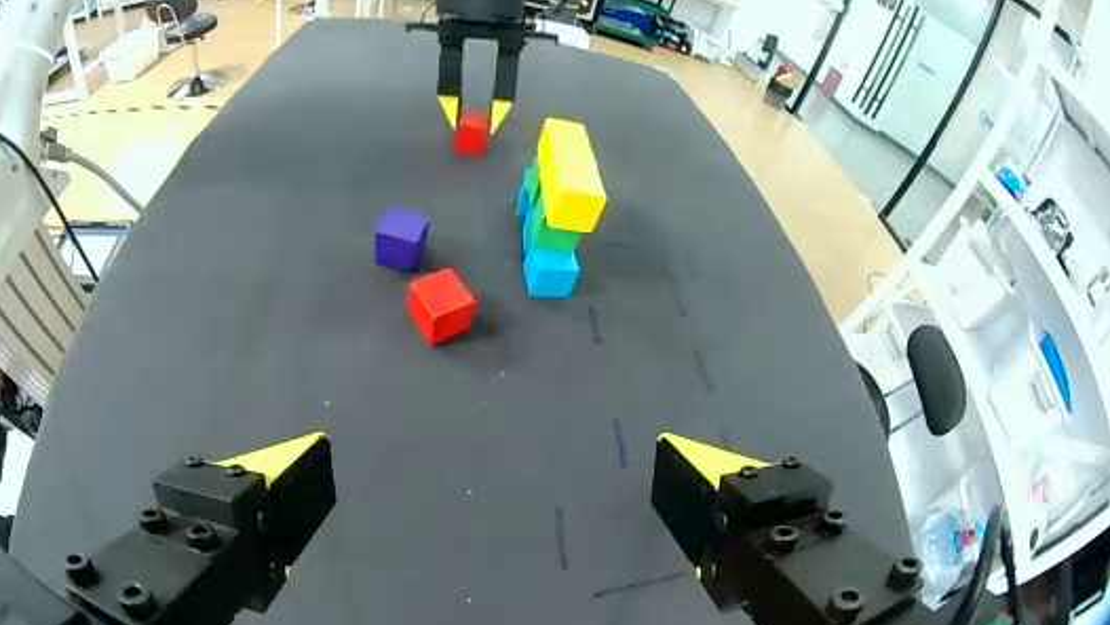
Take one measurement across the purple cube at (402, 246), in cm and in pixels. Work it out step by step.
True size ≈ 4.1 cm
Opposite edges: (402, 210), (402, 269)
Apparent size = 269 - 210 = 59 px
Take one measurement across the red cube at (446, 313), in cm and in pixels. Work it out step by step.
True size ≈ 4.2 cm
Opposite edges: (426, 274), (457, 335)
Apparent size = sqrt((457 - 426)^2 + (335 - 274)^2) = 68 px
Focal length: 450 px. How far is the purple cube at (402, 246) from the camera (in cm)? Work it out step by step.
Distance from the camera = focal length * true size / apparent size = 450 * 4.1 / 59 = 31.3 cm
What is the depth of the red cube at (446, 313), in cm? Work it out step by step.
Distance from the camera = focal length * true size / apparent size = 450 * 4.2 / 68 = 27.8 cm
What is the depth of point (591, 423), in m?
0.26
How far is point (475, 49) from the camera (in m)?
0.63
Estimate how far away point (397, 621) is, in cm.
16.5
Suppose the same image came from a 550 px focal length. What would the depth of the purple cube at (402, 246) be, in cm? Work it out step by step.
Distance from the camera = focal length * true size / apparent size = 550 * 4.1 / 59 = 38.2 cm
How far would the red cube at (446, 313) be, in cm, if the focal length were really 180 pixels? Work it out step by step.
Distance from the camera = focal length * true size / apparent size = 180 * 4.2 / 68 = 11.1 cm
